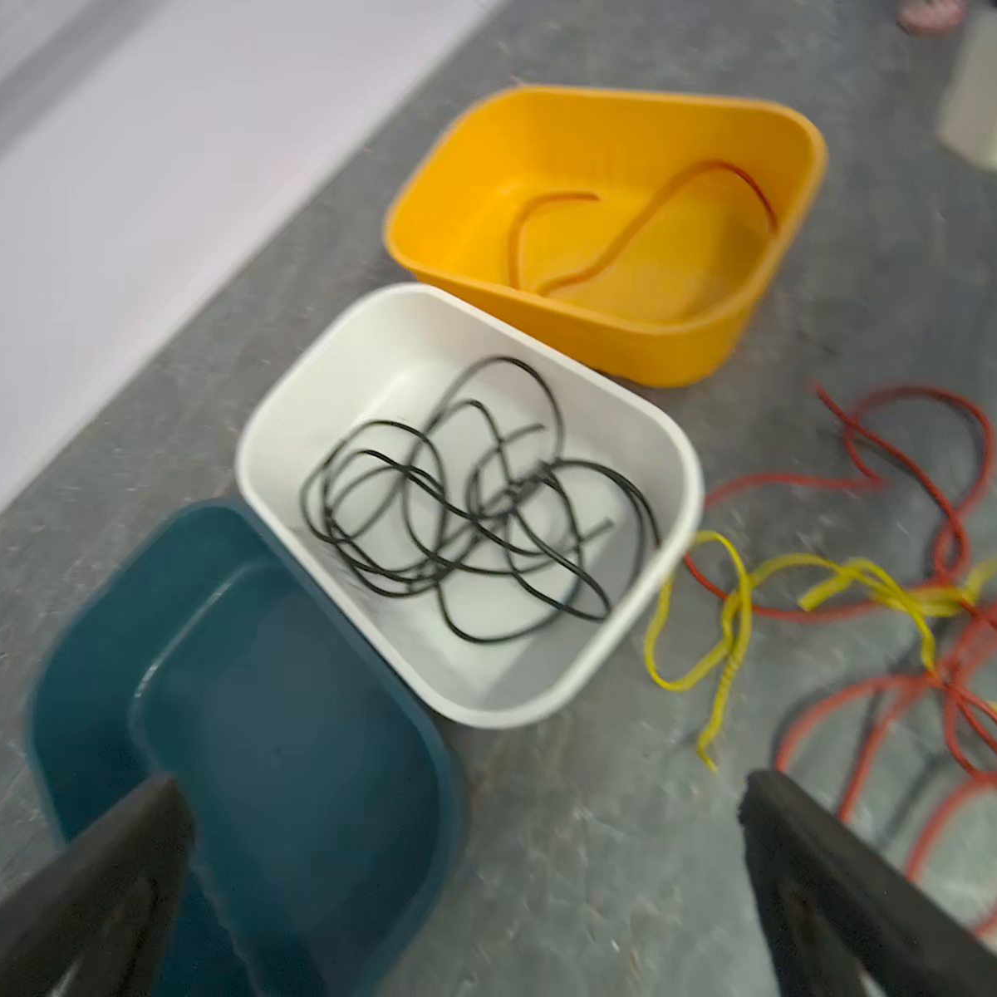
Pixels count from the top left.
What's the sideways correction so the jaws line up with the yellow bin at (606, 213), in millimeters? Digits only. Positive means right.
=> 117
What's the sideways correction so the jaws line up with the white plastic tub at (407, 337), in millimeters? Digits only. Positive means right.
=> -27
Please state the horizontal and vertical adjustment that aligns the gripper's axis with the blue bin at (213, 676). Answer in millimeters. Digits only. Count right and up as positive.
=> -147, -167
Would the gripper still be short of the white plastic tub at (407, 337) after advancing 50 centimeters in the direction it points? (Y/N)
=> N
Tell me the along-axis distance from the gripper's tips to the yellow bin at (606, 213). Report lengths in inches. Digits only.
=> 15.3
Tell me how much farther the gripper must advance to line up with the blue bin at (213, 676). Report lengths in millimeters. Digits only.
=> 205
